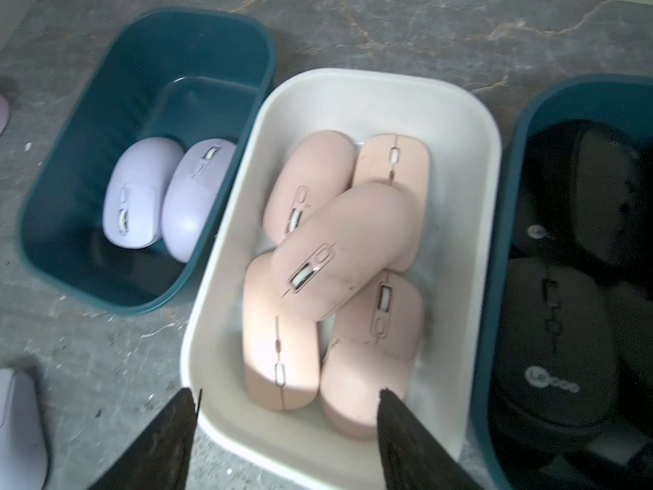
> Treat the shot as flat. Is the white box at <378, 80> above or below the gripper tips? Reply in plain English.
The white box at <378, 80> appears above the gripper tips in the shot.
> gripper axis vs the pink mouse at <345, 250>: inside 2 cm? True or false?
False.
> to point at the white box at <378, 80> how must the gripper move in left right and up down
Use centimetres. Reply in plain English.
Translate 6.2 cm right and 9.8 cm up.
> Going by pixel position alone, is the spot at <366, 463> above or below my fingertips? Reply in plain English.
In the image, the spot at <366, 463> is below the fingertips.
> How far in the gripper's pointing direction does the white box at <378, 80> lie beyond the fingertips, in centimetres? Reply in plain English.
Close to 16.1 cm.
